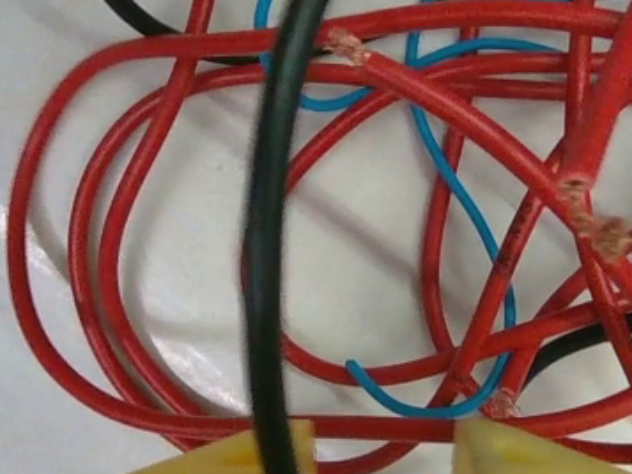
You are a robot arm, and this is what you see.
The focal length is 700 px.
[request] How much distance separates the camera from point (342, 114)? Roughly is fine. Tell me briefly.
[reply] Estimated at 0.12 m.
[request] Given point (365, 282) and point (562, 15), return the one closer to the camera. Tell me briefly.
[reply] That would be point (562, 15).
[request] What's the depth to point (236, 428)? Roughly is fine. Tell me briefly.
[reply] Its depth is about 0.12 m.
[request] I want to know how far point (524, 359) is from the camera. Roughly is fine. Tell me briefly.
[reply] Looks like 0.11 m.
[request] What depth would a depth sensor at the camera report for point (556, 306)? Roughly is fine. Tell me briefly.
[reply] I'd say 0.12 m.
